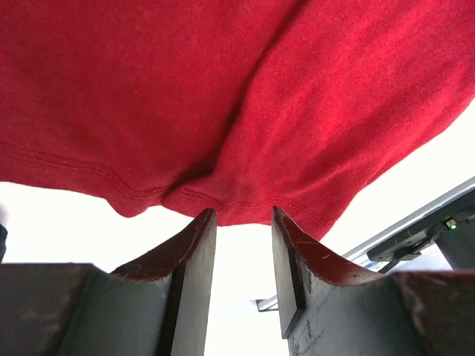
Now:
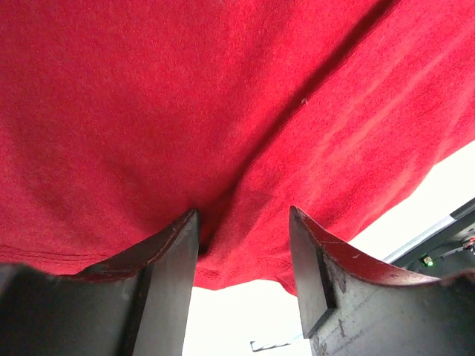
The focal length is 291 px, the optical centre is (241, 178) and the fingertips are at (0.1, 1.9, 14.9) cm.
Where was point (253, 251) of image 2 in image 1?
[261, 185]
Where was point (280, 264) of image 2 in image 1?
[292, 206]
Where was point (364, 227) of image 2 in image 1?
[388, 167]
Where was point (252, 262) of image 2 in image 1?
[261, 199]
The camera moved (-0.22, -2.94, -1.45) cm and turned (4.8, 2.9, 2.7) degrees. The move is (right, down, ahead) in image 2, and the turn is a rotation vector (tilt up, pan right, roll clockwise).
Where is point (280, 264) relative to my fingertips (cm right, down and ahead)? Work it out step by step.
Match in image 1: (292, 206)
Lens distortion: small
With the camera's turn undone = (292, 206) rotated by (-4.8, -2.9, -2.7) degrees = (279, 228)
Shift in y = 228 − 264 = -36 px
Pixels from centre = 228 − 178 = 50 px
Depth = (focal length × move down − pixels from centre × move ahead) ÷ shift = (291 × (-2.94) − 50 × (-1.45)) ÷ (-36) = (-855.54 − (-72.5)) ÷ (-36) = -783.04 ÷ (-36) = 21.8 cm
Right of the camera = (x − centre x) × depth ÷ focal length = (280 − 241) × 21.8 ÷ 291 = 2.9 cm
Down from the camera = (y − centre y) × depth ÷ focal length = (264 − 178) × 21.8 ÷ 291 = 6.4 cm
From the fingertips = (right, down, depth) − fingertips = (2.9, 6.4, 21.8) − (0.1, 1.9, 14.9) = (2.8, 4.5, 6.9) cm
Would the fingertips close on that exact spot? no
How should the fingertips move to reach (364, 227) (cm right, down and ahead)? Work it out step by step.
Match in image 1: (388, 167)
Lens distortion: small
With the camera's turn undone = (388, 167) rotated by (-4.8, -2.9, -2.7) degrees = (370, 185)
Shift in y = 185 − 227 = -42 px
Pixels from centre = 185 − 178 = 7 px
Depth = (focal length × move down − pixels from centre × move ahead) ÷ shift = (291 × (-2.94) − 7 × (-1.45)) ÷ (-42) = (-855.54 − (-10.15)) ÷ (-42) = -845.39 ÷ (-42) = 20.1 cm
Right of the camera = (x − centre x) × depth ÷ focal length = (364 − 241) × 20.1 ÷ 291 = 8.5 cm
Down from the camera = (y − centre y) × depth ÷ focal length = (227 − 178) × 20.1 ÷ 291 = 3.4 cm
From the fingertips = (right, down, depth) − fingertips = (8.5, 3.4, 20.1) − (0.1, 1.9, 14.9) = (8.4, 1.5, 5.2) cm
Would the fingertips close on that exact spot? no
